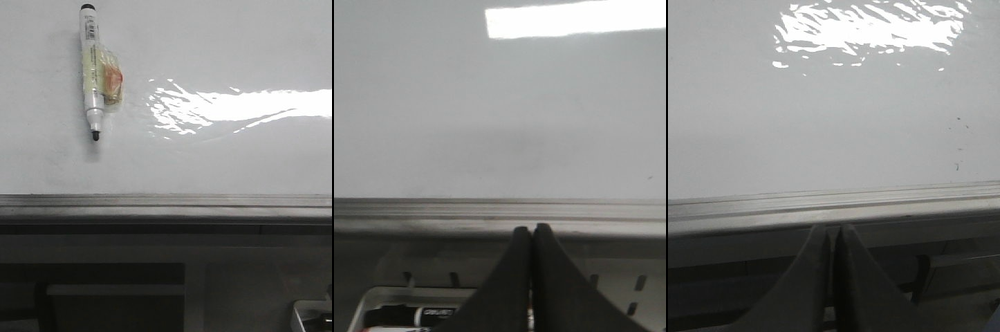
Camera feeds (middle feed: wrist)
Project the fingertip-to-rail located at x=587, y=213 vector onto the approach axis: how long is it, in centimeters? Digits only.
6.0
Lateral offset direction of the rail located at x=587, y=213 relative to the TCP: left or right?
right
